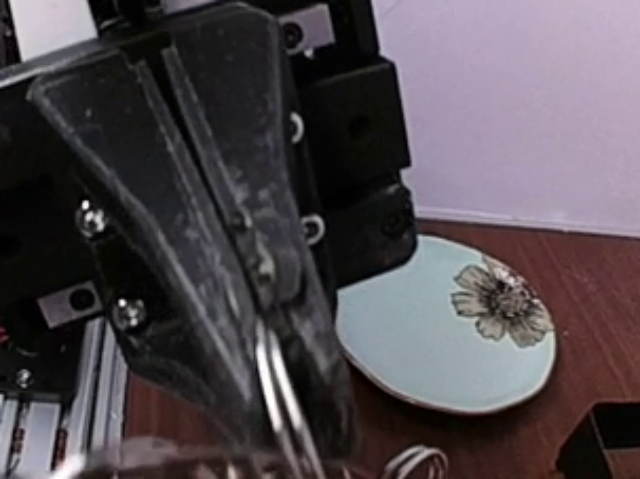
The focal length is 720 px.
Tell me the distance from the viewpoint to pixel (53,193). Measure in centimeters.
About 13.6 centimeters
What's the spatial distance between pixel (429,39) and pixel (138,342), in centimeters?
About 59.0 centimeters
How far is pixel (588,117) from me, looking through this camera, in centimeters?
About 73.6 centimeters
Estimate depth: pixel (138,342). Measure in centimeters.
About 13.4 centimeters
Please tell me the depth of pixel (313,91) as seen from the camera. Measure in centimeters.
About 15.0 centimeters
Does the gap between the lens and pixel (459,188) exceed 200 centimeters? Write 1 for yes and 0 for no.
0
